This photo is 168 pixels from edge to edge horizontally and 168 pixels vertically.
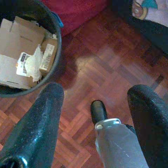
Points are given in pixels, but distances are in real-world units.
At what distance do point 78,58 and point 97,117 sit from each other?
11.19 inches

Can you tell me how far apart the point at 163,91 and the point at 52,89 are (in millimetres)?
668

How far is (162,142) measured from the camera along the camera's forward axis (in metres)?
0.062

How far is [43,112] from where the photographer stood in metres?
0.065

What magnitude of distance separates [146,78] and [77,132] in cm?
40.8

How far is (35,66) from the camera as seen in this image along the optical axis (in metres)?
0.514

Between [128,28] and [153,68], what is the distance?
220 mm

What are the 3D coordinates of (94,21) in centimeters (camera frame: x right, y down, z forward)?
(4.8, -29.6, 66.2)

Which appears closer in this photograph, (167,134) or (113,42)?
(167,134)

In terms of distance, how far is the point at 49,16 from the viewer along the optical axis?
1.343ft

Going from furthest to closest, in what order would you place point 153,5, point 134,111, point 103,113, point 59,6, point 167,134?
point 103,113 → point 59,6 → point 153,5 → point 134,111 → point 167,134

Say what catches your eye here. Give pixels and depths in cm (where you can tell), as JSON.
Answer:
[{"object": "red cushion", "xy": [77, 11], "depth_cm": 53.6}, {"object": "blanket", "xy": [161, 13], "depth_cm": 39.9}, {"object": "bin", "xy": [55, 53]}]

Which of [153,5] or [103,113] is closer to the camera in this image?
[153,5]

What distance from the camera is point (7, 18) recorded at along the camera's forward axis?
1.549 ft

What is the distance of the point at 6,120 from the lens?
26.20 inches

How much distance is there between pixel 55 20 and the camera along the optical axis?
1.301ft

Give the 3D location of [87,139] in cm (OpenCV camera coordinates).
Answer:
(1.6, 25.8, 64.6)

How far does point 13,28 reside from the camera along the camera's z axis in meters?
0.463
